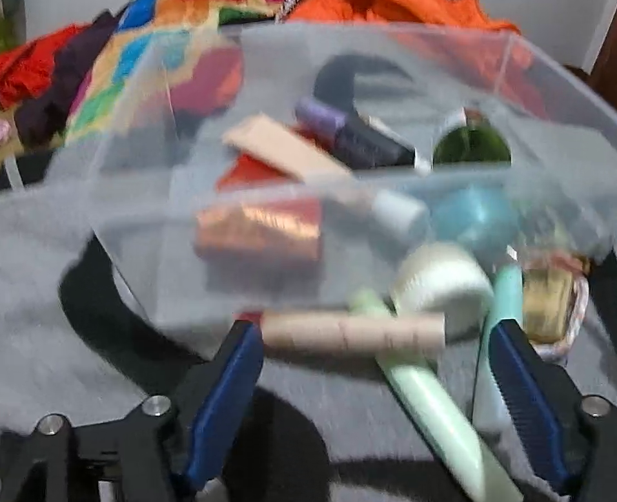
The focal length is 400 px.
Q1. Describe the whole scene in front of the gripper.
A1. A clear plastic container holding a mix of small items sits on grey fabric with black patterns. More small items, including a beige tube and green stick-like objects, are near the gripper's two fingers. Bright orange, red and multicoloured cloth lies in the background.

Q2. From this vantage point, how far off is the purple bottle @ x=342, y=130?
A2. 23.3 centimetres

Q3. The point at x=489, y=300 from the beige tube @ x=354, y=331, distance?
A3. 5.7 centimetres

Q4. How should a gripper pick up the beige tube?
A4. Gently, across its narrow middle

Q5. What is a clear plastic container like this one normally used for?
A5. Storing and organising small items

Q6. From where this photo was taken, how far away is the beige tube @ x=354, y=331?
A6. 14.0 centimetres

Q7. How far does the point @ x=474, y=213 lie from the point of view of this shot?
A7. 14.0 centimetres

